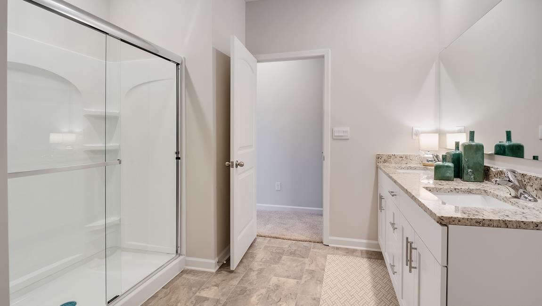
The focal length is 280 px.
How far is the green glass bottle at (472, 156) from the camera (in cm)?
167.8
